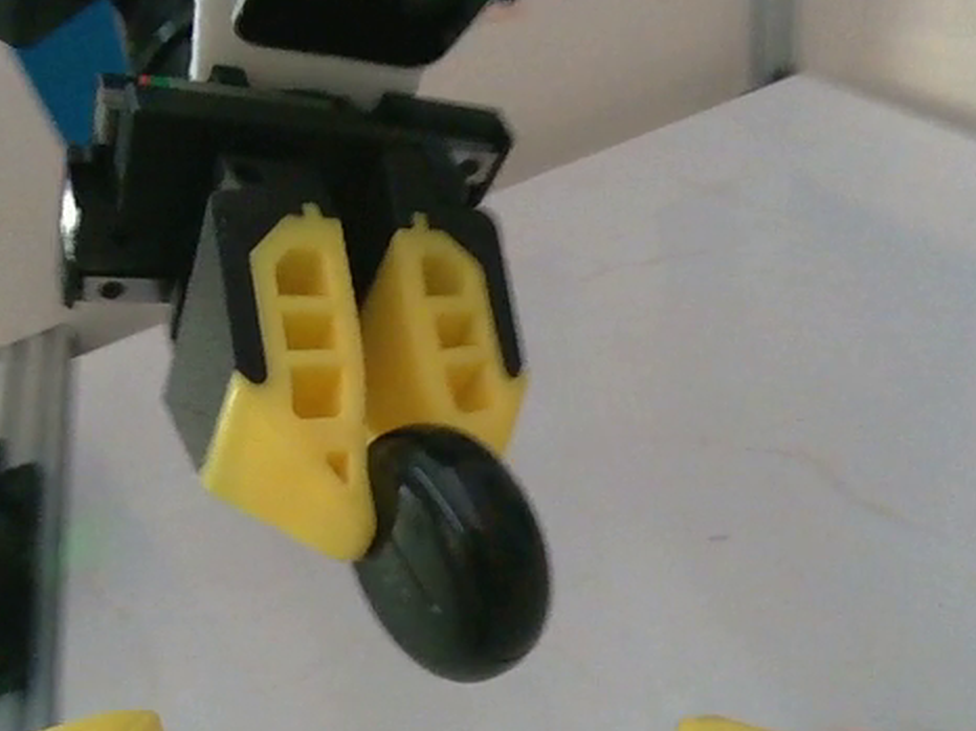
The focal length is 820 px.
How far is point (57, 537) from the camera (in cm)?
53.2
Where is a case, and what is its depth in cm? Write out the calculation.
Pixel: (457, 556)
Edges: (452, 430), (452, 679)
Size in pixels = 679 - 430 = 249 px
Physical size: about 4.4 cm
Distance = focal length * physical size / size in pixels = 820 * 4.4 / 249 = 14.5 cm
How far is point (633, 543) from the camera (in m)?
0.408
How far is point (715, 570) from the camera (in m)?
0.385
